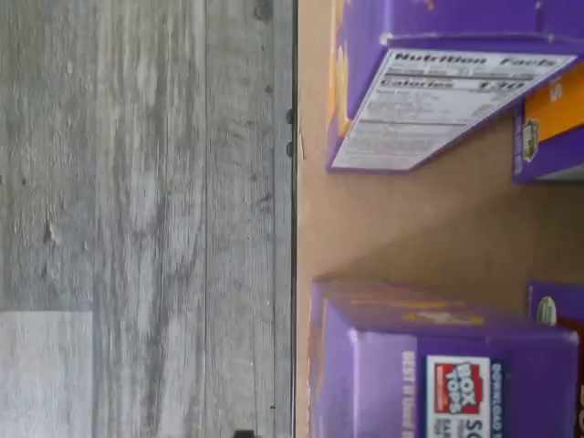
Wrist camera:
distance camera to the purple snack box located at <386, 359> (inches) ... 4.4
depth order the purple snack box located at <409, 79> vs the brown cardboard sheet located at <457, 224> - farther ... brown cardboard sheet
